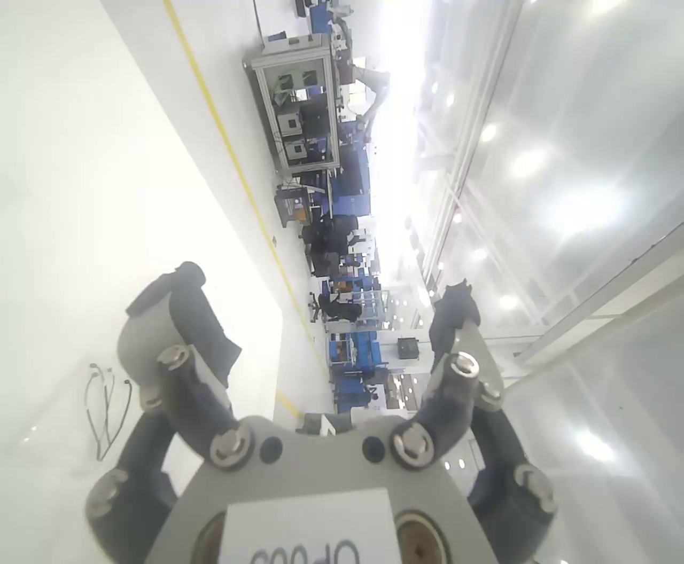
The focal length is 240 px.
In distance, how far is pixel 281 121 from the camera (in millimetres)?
2947

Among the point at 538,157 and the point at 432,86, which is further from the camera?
the point at 432,86

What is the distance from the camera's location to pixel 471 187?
5.12m

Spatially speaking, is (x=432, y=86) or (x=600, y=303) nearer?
(x=600, y=303)

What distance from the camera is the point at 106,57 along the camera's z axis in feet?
1.03

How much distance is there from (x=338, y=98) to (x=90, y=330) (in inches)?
149.95

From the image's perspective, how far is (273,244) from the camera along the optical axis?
119.18 inches

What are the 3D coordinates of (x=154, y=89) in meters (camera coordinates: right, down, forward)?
(-0.950, -1.036, 1.293)

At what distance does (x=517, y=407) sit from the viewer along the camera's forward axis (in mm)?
4635

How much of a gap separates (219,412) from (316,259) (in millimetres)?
4876

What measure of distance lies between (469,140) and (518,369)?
453.3 centimetres

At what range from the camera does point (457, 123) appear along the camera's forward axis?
487.3cm

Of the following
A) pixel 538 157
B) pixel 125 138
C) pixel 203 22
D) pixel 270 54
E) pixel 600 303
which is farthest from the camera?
pixel 538 157

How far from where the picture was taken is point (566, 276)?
373.0 cm

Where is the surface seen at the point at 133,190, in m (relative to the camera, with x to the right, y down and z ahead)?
(-0.276, -0.126, 0.337)

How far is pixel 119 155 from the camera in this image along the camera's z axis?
1.049 feet

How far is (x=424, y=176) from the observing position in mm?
5489

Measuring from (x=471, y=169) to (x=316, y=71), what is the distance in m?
3.92

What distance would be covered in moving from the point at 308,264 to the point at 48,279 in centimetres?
484.0

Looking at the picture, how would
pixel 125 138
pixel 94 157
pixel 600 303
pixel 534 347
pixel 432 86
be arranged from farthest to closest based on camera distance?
1. pixel 432 86
2. pixel 534 347
3. pixel 600 303
4. pixel 125 138
5. pixel 94 157

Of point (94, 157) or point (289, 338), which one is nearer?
point (94, 157)

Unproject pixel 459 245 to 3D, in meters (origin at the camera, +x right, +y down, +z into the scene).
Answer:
(3.152, -0.842, 5.751)

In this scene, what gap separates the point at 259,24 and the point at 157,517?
448.5cm
